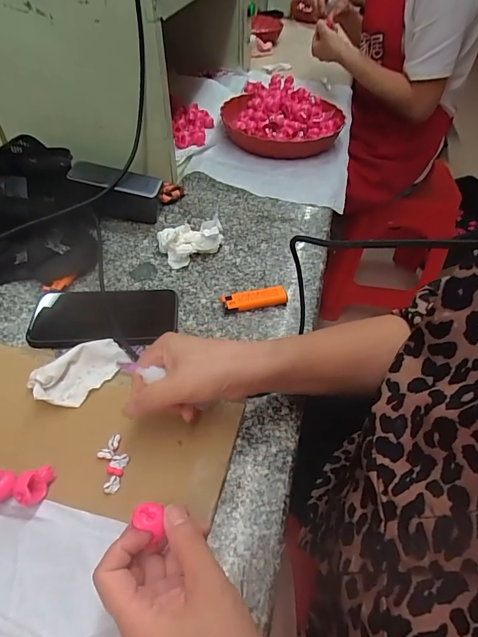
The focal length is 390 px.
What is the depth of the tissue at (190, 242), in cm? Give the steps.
Endpoints: (158, 249), (222, 231)
Physical size: about 9.3 cm
Size in the image = sqrt((222 - 158)^2 + (249 - 231)^2) = 66 px
Depth = focal length * physical size / size in the image = 390 * 9.3 / 66 = 55.0 cm
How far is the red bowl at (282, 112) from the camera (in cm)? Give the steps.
Endpoints: (220, 117), (345, 117)
Physical size: about 25.0 cm
Size in the image = 345 - 220 = 125 px
Depth = focal length * physical size / size in the image = 390 * 25.0 / 125 = 78.0 cm
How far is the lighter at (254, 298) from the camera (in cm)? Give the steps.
Endpoints: (222, 305), (287, 294)
Physical size: about 8.1 cm
Size in the image = sqrt((287 - 222)^2 + (305 - 294)^2) = 66 px
Depth = focal length * physical size / size in the image = 390 * 8.1 / 66 = 47.9 cm
